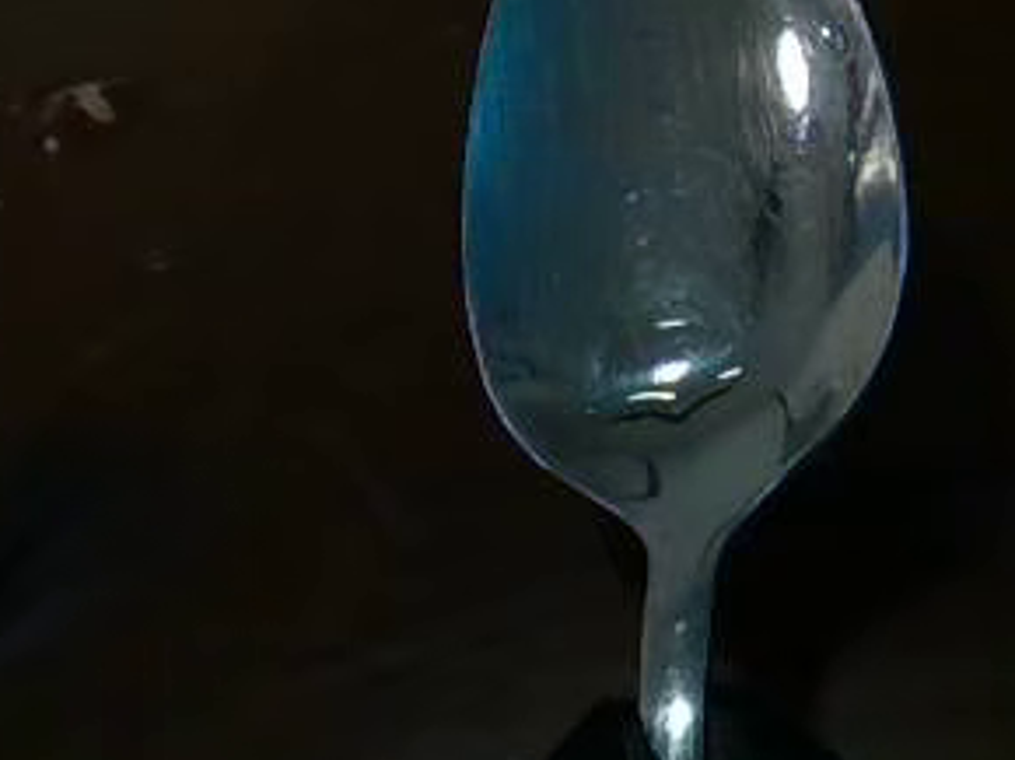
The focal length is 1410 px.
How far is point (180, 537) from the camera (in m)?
0.150
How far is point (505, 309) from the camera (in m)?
0.127
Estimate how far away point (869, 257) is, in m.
0.114
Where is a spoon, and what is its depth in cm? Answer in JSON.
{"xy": [684, 162], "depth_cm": 12.2}
